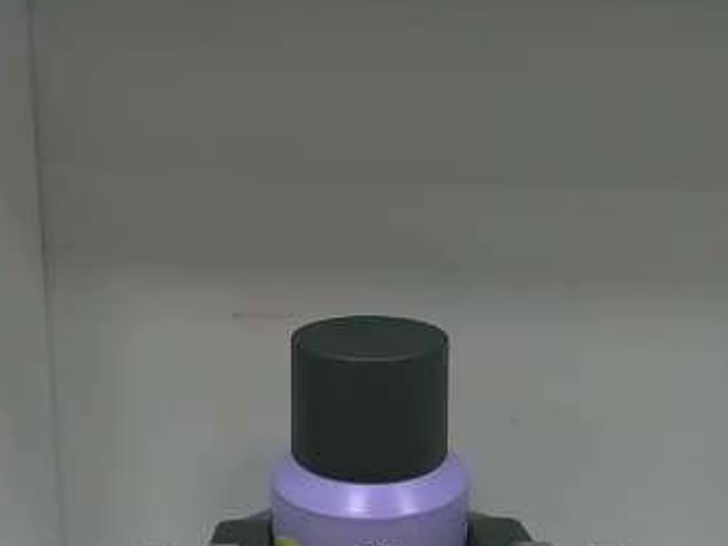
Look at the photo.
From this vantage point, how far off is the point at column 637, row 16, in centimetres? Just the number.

24.5

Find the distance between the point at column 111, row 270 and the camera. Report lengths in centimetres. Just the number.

25.9

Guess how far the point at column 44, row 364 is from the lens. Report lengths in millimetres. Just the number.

258

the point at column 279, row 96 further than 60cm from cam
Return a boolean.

False

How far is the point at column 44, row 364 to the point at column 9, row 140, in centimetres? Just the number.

6.9

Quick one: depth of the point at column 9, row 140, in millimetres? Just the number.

233

